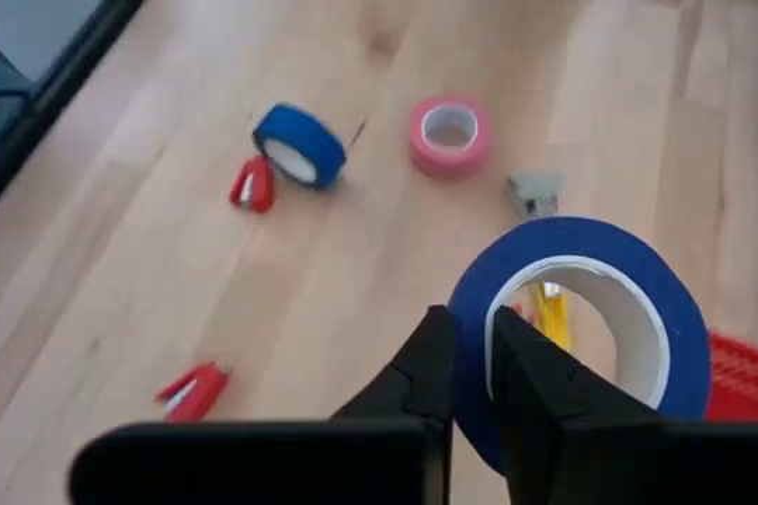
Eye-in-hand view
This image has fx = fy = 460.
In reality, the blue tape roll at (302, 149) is 5.8cm wide.
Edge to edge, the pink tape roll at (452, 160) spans 5.8cm.
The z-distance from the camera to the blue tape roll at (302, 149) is 28.8cm.
